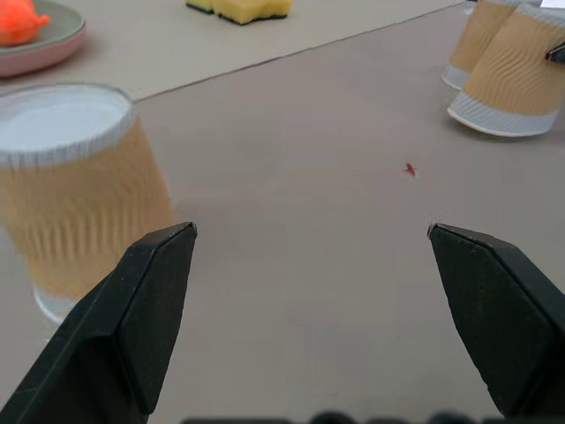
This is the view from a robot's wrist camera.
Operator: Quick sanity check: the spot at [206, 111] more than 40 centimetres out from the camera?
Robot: no
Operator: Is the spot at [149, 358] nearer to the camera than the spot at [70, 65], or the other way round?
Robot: spot at [149, 358]
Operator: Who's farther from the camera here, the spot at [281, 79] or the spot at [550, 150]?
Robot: spot at [281, 79]
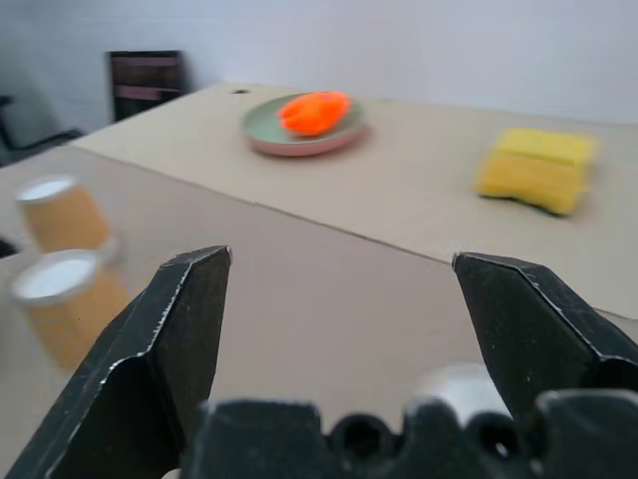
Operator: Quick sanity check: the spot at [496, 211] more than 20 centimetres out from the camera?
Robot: yes
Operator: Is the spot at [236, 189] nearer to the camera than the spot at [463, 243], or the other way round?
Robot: spot at [463, 243]
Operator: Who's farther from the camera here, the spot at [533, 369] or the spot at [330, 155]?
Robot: spot at [330, 155]
